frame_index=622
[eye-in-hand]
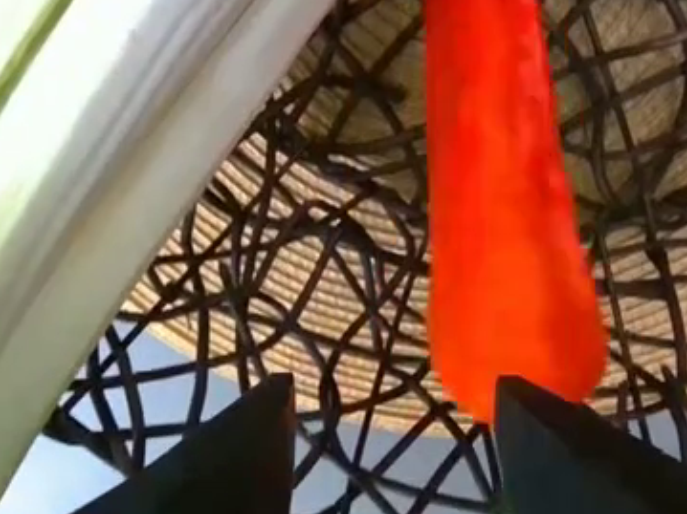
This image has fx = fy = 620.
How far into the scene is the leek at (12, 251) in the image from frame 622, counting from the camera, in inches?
4.0 inches
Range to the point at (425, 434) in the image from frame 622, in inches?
6.9 inches
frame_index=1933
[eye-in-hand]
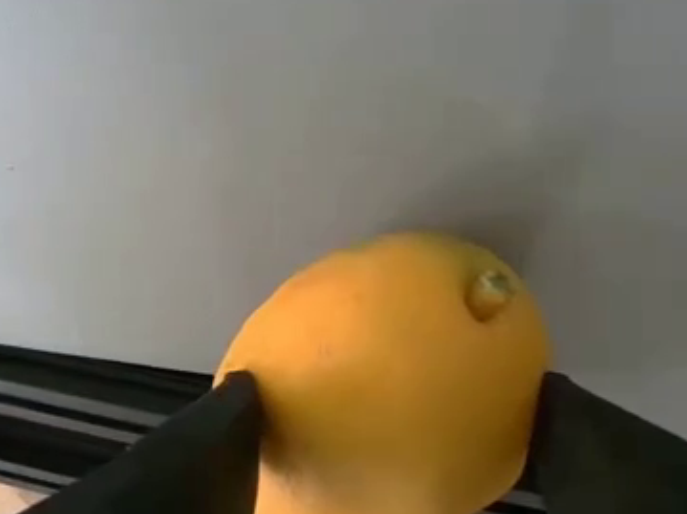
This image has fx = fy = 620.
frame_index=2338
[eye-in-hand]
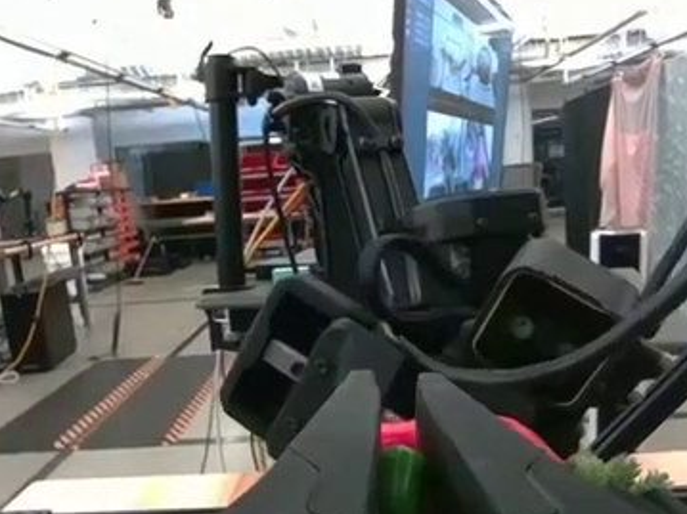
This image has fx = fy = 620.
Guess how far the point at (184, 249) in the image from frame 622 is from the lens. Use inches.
7.2 inches
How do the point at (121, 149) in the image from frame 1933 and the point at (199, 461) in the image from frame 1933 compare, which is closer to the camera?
the point at (199, 461) in the image from frame 1933
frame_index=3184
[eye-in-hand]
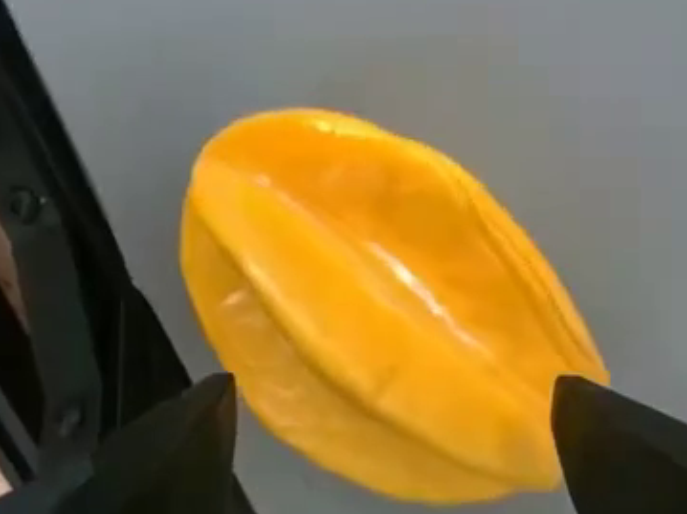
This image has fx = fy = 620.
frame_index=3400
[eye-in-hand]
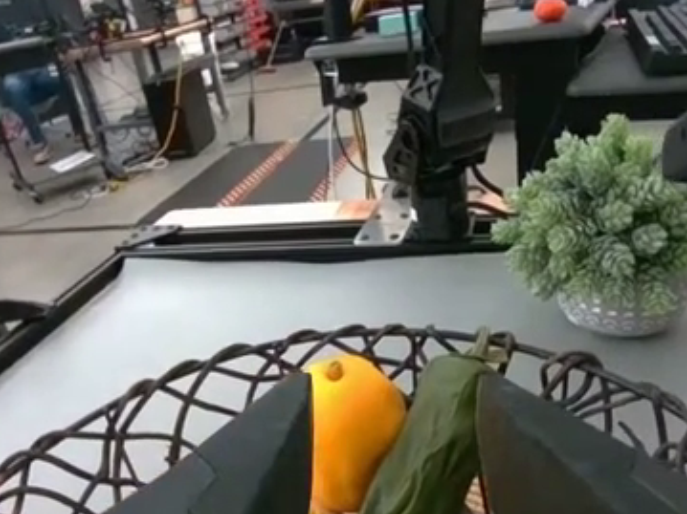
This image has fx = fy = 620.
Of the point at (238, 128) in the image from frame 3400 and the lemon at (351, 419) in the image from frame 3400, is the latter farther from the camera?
no
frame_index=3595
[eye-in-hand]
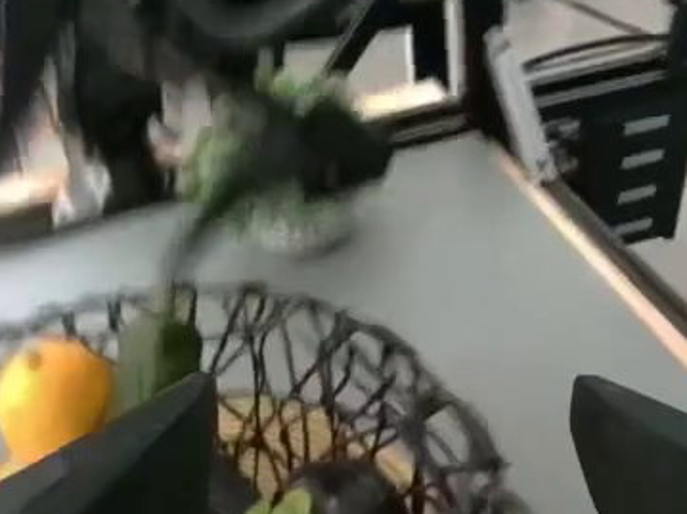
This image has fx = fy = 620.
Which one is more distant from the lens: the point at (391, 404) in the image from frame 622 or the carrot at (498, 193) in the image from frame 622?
the point at (391, 404) in the image from frame 622
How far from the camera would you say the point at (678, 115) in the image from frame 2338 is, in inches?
147.4 inches
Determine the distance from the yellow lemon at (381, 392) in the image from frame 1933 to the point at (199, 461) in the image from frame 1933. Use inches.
1.2 inches
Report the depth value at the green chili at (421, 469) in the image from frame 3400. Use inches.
9.5 inches
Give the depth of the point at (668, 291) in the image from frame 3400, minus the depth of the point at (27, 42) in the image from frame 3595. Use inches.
6.5 inches
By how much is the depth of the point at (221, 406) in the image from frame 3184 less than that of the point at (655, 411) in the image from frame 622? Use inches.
3.2 inches
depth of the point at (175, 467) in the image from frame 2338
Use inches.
98.1 inches
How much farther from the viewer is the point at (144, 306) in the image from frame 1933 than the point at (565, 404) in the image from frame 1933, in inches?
2.5 inches
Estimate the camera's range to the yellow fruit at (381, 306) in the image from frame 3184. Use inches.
4.6 inches
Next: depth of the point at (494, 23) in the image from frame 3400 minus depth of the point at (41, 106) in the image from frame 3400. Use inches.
-124.1 inches
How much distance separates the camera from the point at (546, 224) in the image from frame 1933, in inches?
4.3 inches
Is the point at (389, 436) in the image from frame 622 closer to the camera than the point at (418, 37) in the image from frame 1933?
no
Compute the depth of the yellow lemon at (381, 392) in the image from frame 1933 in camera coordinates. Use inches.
3.6 inches
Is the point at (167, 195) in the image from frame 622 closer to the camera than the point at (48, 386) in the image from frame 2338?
yes
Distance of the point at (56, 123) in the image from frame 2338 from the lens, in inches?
196.1 inches
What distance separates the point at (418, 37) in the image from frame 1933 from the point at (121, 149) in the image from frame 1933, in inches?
2.5 inches
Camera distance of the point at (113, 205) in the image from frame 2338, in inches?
201.4 inches
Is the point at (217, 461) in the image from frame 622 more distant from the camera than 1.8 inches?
yes
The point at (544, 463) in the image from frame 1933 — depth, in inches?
3.8 inches
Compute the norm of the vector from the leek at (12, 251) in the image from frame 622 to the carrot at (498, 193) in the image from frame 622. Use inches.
3.9 inches
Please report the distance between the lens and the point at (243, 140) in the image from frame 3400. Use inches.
174.0 inches
